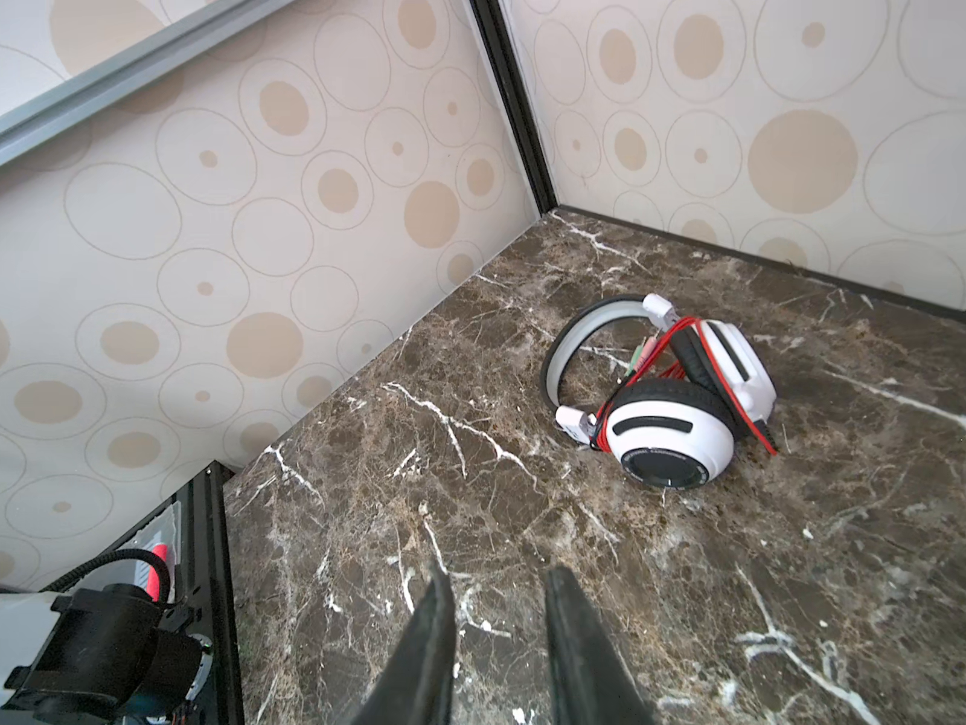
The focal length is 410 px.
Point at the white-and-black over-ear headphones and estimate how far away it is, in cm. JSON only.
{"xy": [669, 424], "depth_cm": 30.3}
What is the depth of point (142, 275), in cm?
52.0
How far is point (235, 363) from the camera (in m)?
0.623
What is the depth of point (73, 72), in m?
0.422
